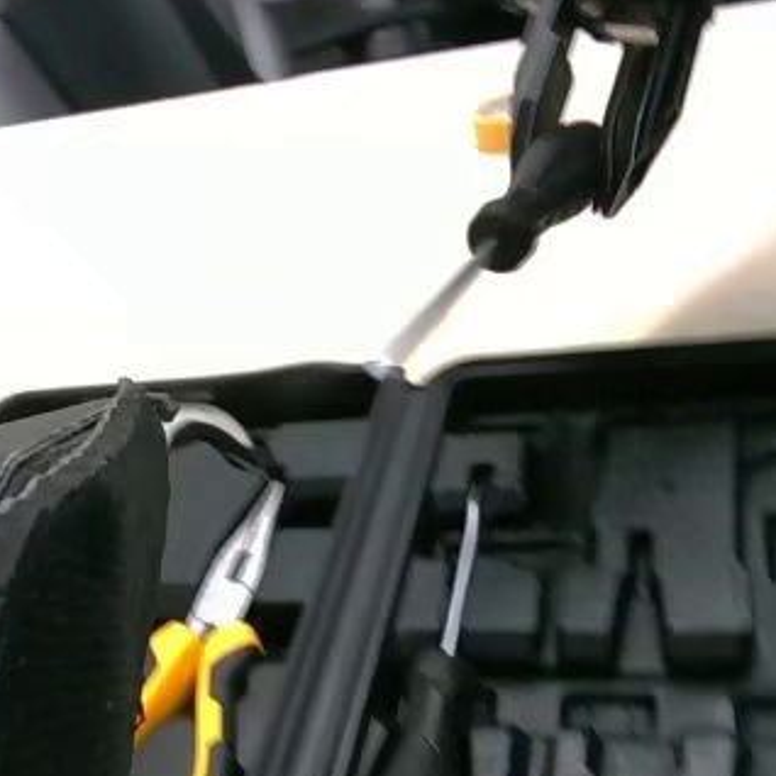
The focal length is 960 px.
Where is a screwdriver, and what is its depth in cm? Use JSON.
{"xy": [555, 181], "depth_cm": 30.3}
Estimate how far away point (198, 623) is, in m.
0.279
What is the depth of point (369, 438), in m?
0.320
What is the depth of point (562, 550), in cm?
28.4
